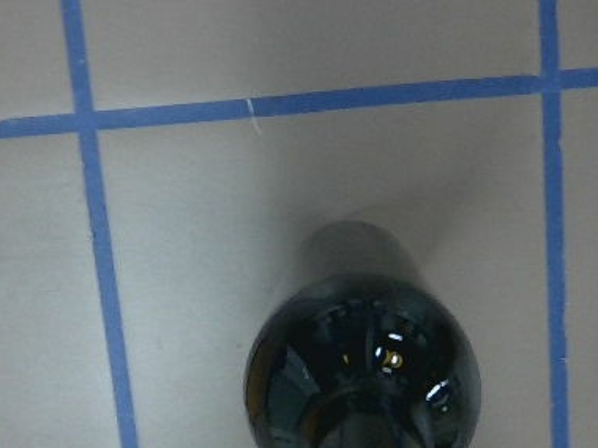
Pixel 436,431 is how far from the camera?
about 0.201m
Compared with pixel 281,319, is pixel 384,21 closer to the camera? Answer yes or no.
no
Please estimate how far pixel 158,257 lies from pixel 281,319.
about 0.192m
Please determine how far apart pixel 100,8 and pixel 237,98 are.
about 0.083m
Quick sanity check: pixel 158,257 more than 1m out from the camera? Answer yes or no.
no
Checking: how far is pixel 384,21 from pixel 436,431?
about 0.240m
i need the depth for pixel 100,8
about 0.382m
